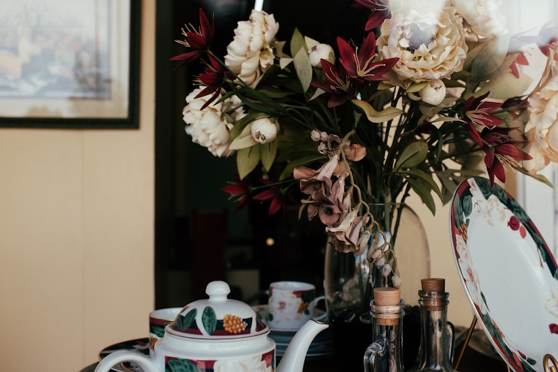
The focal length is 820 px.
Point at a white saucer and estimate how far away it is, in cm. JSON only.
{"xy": [265, 313], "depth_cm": 151.3}
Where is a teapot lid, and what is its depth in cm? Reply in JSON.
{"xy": [217, 317], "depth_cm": 100.3}
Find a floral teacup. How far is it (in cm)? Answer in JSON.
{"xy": [291, 304], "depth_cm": 141.5}
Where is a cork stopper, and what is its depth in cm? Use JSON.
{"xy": [387, 301], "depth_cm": 102.2}
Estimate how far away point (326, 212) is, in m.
1.029
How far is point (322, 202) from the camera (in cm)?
102.9
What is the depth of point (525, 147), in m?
1.212
